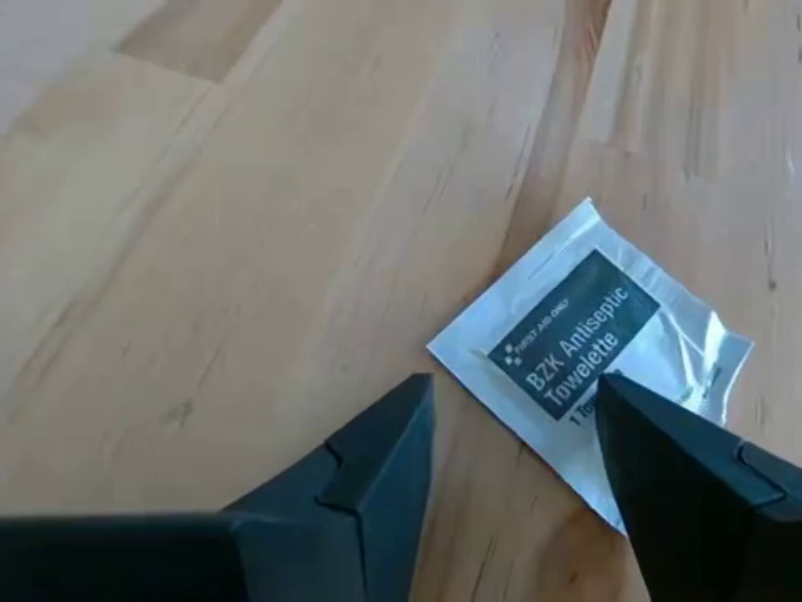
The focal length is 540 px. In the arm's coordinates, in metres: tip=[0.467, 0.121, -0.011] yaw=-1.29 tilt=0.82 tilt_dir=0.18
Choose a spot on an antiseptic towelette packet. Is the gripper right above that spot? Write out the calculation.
Antiseptic towelette packet: pixel (590, 355)
Where the gripper would land: (523, 394)
Gap right in the image: about 0.013 m
Gap up in the image: about 0.008 m
Image right, in the arm's axes = (cos(yaw), sin(yaw)) = (cos(-1.29), sin(-1.29)) = (0.277, -0.961)
Image up, in the arm's axes = (-sin(yaw), cos(yaw)) = (0.961, 0.277)
Move = gap right * image right + gap up * image up = 0.013 * (0.277, -0.961) + 0.008 * (0.961, 0.277) = (0.011, -0.010) m
New position = tip + move = (0.467, 0.121) + (0.011, -0.010) = (0.478, 0.111) m
Length of the move = sqrt(0.011^2 + (-0.010)^2) = 0.015 m
Lined up (within 0.02 m)? 0.015 < 0.02, so yes
